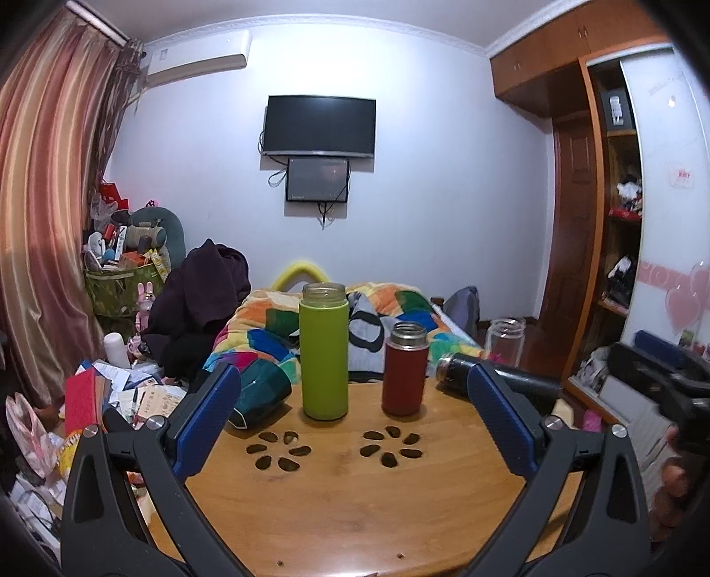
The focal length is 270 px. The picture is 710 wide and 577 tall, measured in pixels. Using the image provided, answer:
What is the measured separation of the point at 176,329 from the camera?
853 millimetres

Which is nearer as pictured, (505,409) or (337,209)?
(505,409)

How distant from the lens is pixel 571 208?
70.03 inches

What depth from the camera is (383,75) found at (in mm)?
1579

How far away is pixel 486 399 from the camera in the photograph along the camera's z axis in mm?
93

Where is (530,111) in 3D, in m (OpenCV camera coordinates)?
(1.650, -1.654, 1.771)

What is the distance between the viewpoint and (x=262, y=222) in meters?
1.757

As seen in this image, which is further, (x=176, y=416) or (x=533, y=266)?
(x=533, y=266)

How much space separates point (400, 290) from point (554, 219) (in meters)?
2.016

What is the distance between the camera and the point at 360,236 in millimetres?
1890

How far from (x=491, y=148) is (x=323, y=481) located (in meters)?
2.400

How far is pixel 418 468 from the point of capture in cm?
25.2

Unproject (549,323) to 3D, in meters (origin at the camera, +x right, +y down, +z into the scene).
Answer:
(1.851, 0.349, 2.114)

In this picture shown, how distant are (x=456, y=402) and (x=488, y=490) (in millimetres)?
185

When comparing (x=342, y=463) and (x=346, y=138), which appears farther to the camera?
(x=346, y=138)

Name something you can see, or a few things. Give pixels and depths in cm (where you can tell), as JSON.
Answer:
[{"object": "clear glass jar", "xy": [505, 341]}, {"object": "wardrobe", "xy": [621, 222]}, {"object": "dark green cup", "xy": [260, 393], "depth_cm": 31.6}, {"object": "tall green cup", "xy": [324, 353], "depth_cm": 32.9}, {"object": "black flask", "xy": [523, 382], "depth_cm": 32.9}, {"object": "round wooden table", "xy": [346, 502], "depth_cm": 20.8}]

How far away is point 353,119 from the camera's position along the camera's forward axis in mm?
1603

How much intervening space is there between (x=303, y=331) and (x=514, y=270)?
2.372 metres
